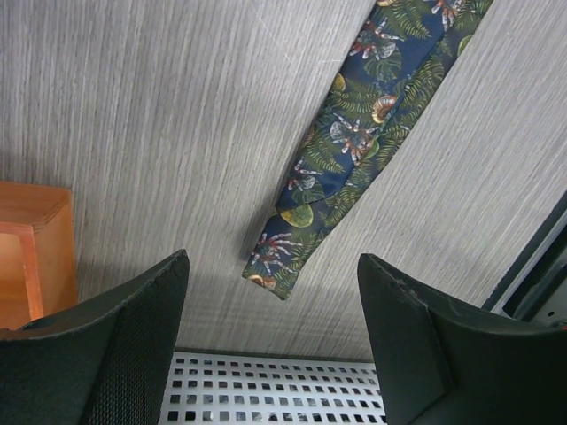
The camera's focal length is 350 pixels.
Toward which side of the frame must the dark floral-print necktie near [410, 42] be moved to get to the white plastic basket near [211, 389]? Say left or right.
Answer:
Left.
Using the dark floral-print necktie near [410, 42] as the origin, is the white plastic basket near [211, 389] up or down along the image's vertical axis?
Answer:
Down.
Moving 200 mm along the pointing direction, do the gripper's fingertips overshoot the dark floral-print necktie near [410, 42]?
Answer:
Yes.
